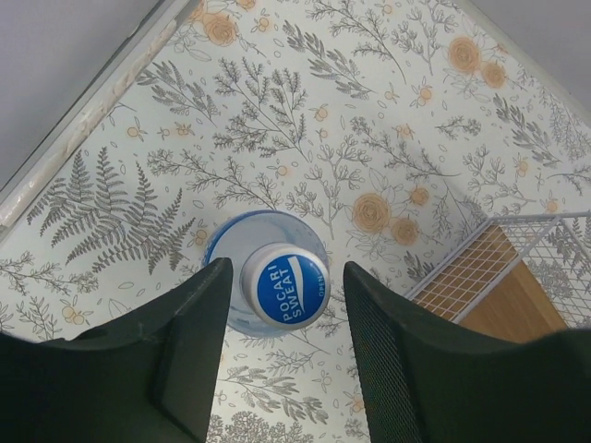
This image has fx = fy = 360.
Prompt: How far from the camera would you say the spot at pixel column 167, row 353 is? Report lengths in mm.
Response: 78 mm.

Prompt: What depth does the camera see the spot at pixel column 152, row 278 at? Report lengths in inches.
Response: 12.3 in.

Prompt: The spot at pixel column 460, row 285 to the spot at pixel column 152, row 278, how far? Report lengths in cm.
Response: 27.3 cm.

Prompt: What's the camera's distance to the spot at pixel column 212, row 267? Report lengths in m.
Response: 0.136 m.

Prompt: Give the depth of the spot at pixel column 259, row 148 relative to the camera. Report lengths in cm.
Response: 33.5 cm.

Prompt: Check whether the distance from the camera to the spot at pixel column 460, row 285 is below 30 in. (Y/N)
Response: Y.

